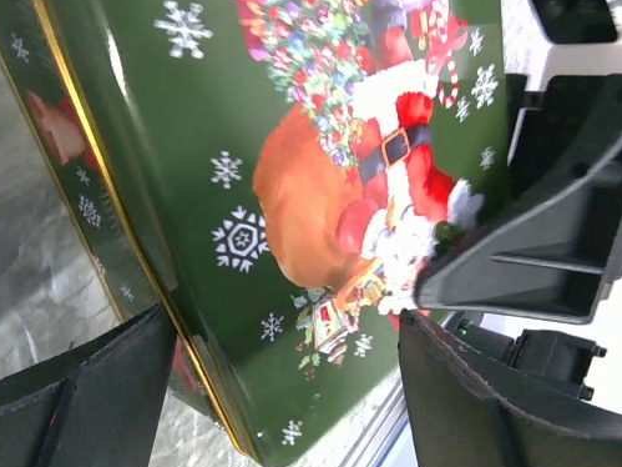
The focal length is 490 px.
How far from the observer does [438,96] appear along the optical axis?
18.2 cm

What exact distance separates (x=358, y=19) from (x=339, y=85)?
20 mm

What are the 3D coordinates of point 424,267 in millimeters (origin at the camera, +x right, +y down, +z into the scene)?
(45, 14, 195)

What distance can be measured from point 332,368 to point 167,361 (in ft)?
0.190

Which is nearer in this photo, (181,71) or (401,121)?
(181,71)

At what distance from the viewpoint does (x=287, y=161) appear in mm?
137

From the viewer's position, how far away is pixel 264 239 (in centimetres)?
13.6

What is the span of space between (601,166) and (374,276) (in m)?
0.098

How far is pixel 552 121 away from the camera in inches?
9.05

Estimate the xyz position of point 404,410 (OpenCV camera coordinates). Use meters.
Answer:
(0.099, 0.186, 0.505)

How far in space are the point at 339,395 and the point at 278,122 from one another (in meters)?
0.099

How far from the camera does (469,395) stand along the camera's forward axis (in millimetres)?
85

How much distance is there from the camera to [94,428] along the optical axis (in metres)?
0.092

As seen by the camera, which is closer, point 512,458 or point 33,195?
point 512,458

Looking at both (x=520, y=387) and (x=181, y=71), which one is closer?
(x=520, y=387)

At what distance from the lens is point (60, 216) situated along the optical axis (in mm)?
161

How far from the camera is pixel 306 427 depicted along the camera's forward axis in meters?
0.164

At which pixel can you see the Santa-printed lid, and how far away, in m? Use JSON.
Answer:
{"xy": [320, 144], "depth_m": 0.145}
